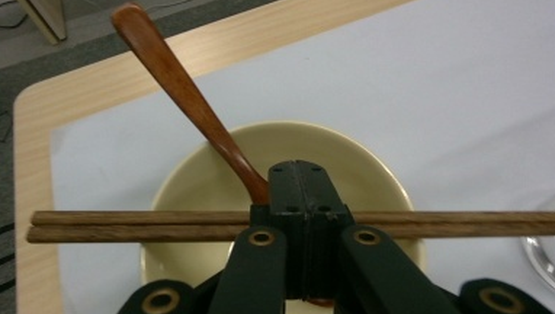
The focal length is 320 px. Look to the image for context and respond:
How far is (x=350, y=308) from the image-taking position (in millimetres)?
70

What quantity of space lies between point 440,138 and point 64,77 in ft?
1.180

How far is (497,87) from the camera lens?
0.855 feet

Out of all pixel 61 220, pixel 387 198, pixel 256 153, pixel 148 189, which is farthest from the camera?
pixel 148 189

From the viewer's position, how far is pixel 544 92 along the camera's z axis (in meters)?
0.256

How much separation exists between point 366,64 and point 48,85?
0.317 m

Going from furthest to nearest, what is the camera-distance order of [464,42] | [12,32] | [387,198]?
[12,32] → [464,42] → [387,198]

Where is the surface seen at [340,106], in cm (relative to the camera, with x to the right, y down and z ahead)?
(5.1, -4.1, 25.8)

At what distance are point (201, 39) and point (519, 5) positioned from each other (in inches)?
12.47

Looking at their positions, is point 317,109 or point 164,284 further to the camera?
point 317,109

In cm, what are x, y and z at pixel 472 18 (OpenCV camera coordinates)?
(18.6, -13.2, 30.7)

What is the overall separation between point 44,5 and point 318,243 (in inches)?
68.04

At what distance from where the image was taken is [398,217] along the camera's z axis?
11.9 centimetres

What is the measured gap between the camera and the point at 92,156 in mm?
244

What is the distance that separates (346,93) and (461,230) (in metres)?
0.165

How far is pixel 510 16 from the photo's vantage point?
30.5 cm

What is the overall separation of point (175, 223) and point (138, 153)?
15.5 cm

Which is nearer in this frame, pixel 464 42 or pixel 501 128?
pixel 501 128

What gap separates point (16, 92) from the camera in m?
1.215

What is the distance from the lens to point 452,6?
0.317 meters

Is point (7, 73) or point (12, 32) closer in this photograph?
point (7, 73)

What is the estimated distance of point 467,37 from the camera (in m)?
0.293

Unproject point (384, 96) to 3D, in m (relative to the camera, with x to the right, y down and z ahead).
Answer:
(0.087, -0.049, 0.261)
